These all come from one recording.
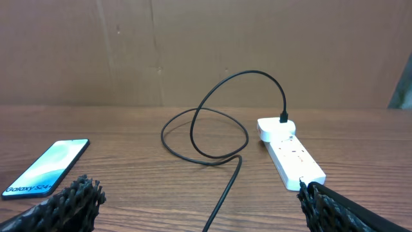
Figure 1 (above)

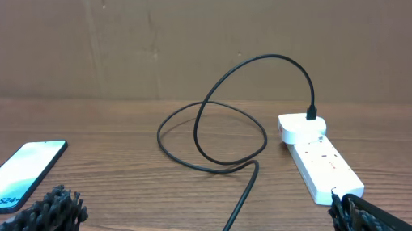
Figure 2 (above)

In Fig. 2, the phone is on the left.
